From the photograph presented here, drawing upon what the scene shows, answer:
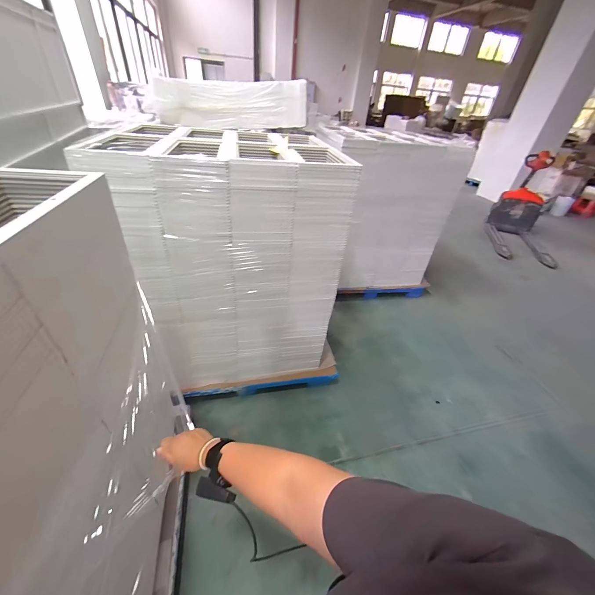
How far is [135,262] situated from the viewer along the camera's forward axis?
1.12 m

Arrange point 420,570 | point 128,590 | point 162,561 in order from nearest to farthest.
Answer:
1. point 420,570
2. point 128,590
3. point 162,561

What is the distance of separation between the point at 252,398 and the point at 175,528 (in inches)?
28.78

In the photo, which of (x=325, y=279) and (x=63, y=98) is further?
(x=63, y=98)

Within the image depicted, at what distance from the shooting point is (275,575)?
1123 mm

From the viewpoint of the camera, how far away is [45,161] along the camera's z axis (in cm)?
117.7

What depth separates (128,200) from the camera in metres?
0.98

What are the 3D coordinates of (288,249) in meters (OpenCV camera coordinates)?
(-0.046, -0.235, 1.314)

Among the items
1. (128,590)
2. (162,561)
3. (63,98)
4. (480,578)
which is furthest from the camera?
(63,98)

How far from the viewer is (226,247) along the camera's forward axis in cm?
120.4

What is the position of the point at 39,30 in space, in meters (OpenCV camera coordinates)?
(-1.403, -1.454, 1.462)

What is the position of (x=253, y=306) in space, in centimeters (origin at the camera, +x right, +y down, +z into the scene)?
(-24.8, 4.8, 150.7)

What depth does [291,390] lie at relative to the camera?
177.2cm

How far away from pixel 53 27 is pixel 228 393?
250.9cm

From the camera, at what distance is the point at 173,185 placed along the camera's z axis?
1009 millimetres

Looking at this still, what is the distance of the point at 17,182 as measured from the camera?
68.5 centimetres

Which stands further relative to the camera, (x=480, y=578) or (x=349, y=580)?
(x=349, y=580)

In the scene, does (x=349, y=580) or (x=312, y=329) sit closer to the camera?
(x=349, y=580)

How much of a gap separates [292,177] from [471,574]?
115.3cm

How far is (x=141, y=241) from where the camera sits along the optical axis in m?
1.09

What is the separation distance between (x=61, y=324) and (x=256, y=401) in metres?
1.39

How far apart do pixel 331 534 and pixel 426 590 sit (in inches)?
5.45

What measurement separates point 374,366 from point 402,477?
78.9 cm
